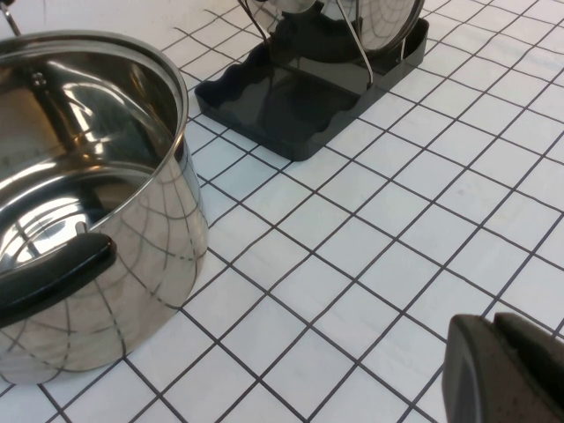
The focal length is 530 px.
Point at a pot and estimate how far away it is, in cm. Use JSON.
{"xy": [116, 114], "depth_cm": 42.5}
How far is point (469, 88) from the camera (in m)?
0.51
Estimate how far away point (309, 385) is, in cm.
33.3
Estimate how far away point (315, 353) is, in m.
0.35
